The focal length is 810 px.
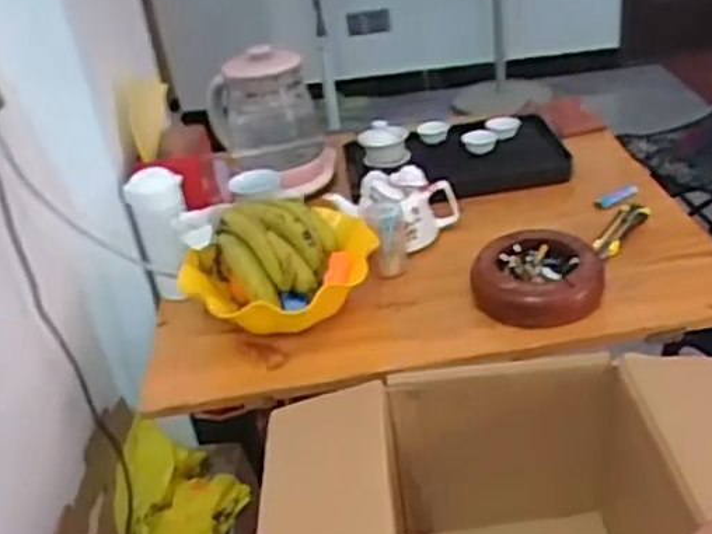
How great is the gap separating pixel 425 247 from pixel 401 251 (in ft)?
0.129

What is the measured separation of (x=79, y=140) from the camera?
0.981 meters

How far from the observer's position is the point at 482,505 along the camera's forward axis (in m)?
1.002

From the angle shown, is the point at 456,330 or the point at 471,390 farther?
the point at 456,330

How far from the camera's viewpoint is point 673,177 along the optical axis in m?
1.954

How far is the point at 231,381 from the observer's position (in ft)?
3.200

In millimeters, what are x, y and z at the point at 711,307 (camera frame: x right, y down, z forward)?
(456, 52, 1015)

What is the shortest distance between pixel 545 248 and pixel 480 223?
0.604 feet

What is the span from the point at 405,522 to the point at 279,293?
32.5 cm

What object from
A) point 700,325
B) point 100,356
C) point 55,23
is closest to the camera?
point 55,23

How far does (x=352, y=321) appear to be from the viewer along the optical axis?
1030 millimetres

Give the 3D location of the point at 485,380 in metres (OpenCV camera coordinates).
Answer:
(0.146, 0.128, 0.907)

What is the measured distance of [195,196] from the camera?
1.177 metres

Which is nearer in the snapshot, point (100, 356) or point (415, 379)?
point (415, 379)

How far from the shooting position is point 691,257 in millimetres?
1106

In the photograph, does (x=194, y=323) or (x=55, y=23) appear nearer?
(x=55, y=23)

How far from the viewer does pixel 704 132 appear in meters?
1.864

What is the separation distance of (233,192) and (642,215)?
590mm

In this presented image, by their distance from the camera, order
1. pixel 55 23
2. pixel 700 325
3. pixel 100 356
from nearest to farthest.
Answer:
pixel 55 23 < pixel 700 325 < pixel 100 356

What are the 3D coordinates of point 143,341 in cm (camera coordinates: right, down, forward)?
(-28.0, 9.8, 109.9)

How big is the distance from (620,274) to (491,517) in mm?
361

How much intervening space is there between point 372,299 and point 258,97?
396 millimetres

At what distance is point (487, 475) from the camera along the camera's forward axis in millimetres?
983
